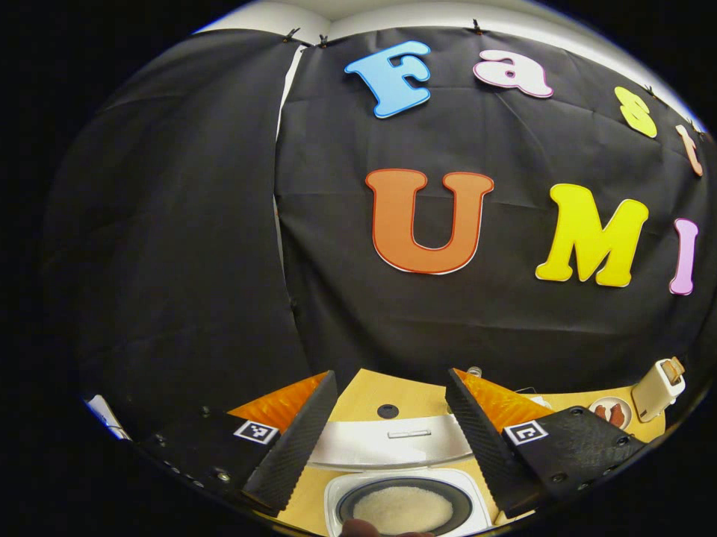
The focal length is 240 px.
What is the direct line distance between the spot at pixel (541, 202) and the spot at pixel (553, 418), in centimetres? 55.2 cm
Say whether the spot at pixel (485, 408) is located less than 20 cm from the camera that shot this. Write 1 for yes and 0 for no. 1
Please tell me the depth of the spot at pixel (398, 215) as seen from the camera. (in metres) 0.558 m
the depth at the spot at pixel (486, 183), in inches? 18.0 in
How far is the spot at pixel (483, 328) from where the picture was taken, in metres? 0.530 m
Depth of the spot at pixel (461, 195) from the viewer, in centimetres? 49.0 cm
